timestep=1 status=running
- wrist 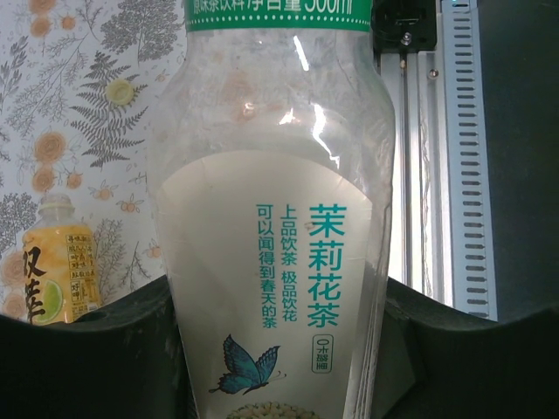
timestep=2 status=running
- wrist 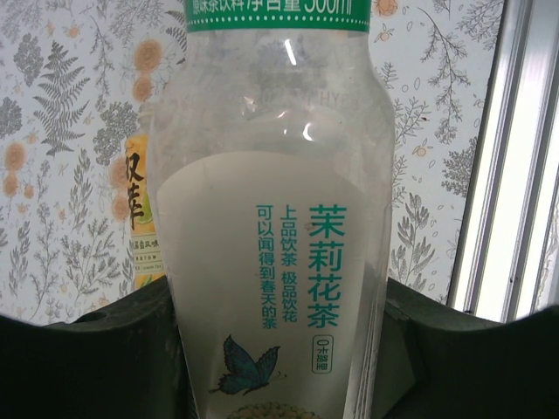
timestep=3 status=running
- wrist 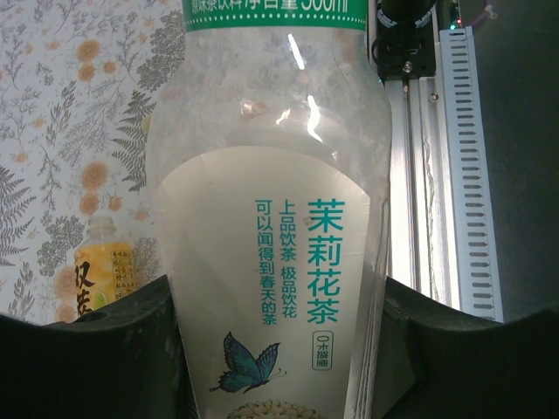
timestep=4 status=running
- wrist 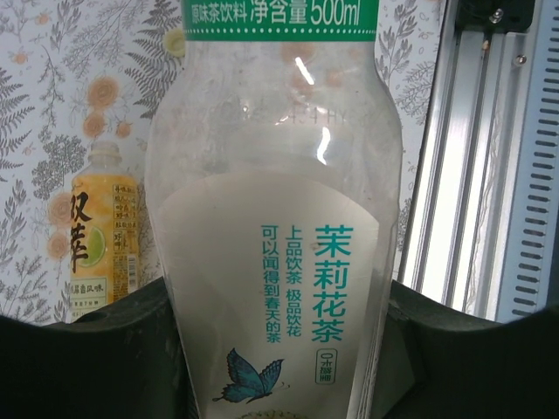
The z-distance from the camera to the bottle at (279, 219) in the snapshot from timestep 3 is 7 cm.
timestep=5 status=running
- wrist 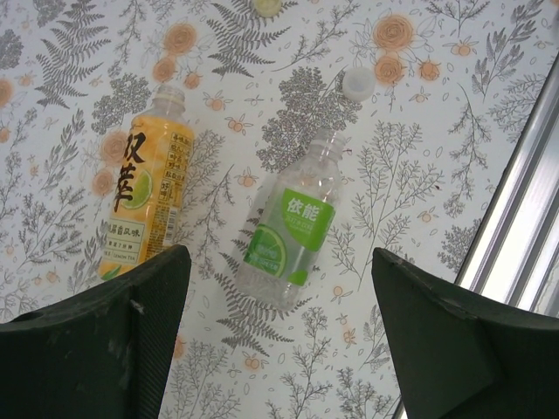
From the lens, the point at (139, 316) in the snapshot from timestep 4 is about 7 cm away.
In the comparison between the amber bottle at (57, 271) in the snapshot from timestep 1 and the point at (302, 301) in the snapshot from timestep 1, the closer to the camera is the point at (302, 301) in the snapshot from timestep 1.
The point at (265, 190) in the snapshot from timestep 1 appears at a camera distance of 6 cm.
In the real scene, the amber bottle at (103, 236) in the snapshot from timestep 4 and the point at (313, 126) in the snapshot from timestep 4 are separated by 31 cm, point to point.
